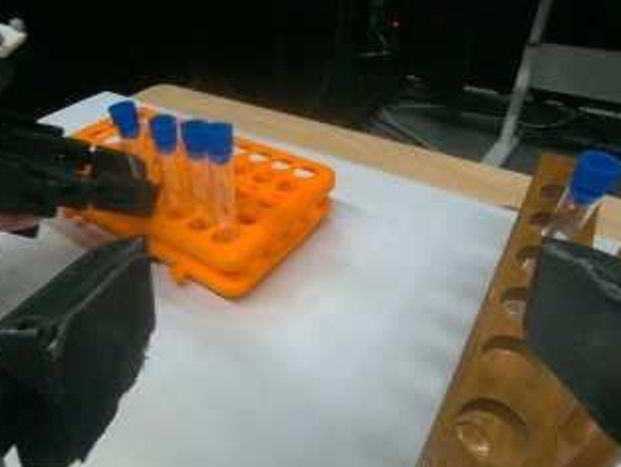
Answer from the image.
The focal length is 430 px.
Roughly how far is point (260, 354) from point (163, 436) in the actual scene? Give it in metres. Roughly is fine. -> 0.07
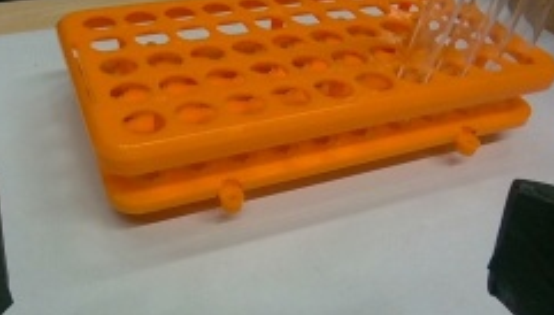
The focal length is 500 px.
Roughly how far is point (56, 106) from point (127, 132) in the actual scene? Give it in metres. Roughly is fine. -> 0.11
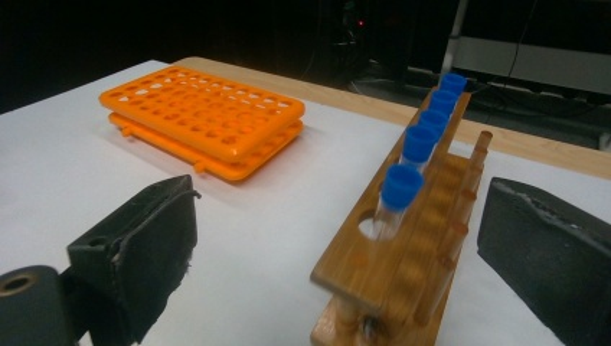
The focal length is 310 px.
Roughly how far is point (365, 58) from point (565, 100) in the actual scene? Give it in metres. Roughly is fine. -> 1.18
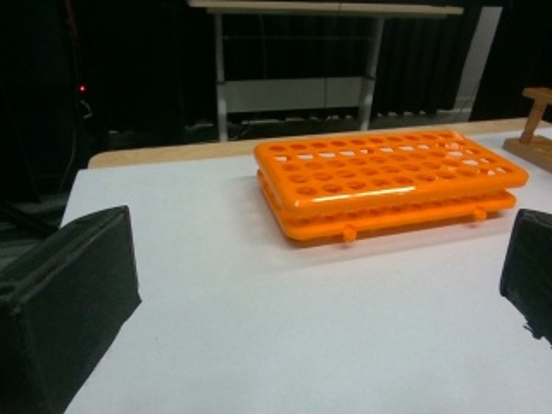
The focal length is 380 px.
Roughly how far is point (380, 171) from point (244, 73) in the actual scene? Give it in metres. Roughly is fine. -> 1.82
